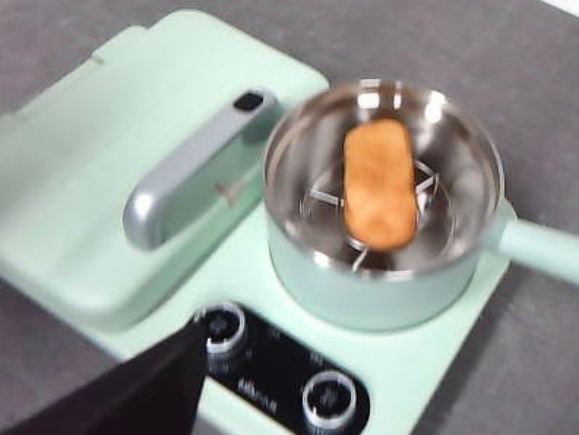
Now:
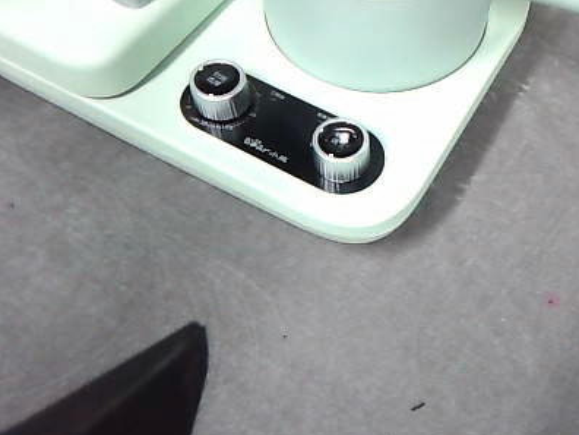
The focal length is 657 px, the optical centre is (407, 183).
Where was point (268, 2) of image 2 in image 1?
[273, 246]
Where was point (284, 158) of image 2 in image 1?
[274, 405]
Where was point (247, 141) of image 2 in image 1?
[241, 383]
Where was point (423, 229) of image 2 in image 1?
out of view
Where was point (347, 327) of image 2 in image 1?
out of view
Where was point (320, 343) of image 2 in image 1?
out of view
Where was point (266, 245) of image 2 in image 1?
out of view
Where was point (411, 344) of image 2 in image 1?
out of view
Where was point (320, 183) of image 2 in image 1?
out of view
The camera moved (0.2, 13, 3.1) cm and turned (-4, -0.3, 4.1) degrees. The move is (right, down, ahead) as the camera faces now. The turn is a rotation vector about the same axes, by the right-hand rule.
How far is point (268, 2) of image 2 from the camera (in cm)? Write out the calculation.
In image 1: (273, 246)
Lens distortion: small
Without the rotation = (273, 246) rotated by (4, 0.3, -4.1) degrees = (280, 209)
Disparity in y = 209 - 2 = 207 px
Pixels from centre = 209 - 183 = 26 px
Depth = (focal length * move down - pixels from centre * move ahead) / disparity = (657 * 13 - 26 * 3.1) / 207 = (8541 - 80.6) / 207 = 8460.4 / 207 = 40.9 cm
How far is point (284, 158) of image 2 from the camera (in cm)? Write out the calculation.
In image 1: (274, 405)
Lens distortion: small
Without the rotation = (274, 405) rotated by (4, 0.3, -4.1) degrees = (295, 363)
Disparity in y = 363 - 158 = 205 px
Pixels from centre = 363 - 183 = 180 px
Depth = (focal length * move down - pixels from centre * move ahead) / disparity = (657 * 13 - 180 * 3.1) / 205 = (8541 - 558) / 205 = 7983 / 205 = 38.9 cm
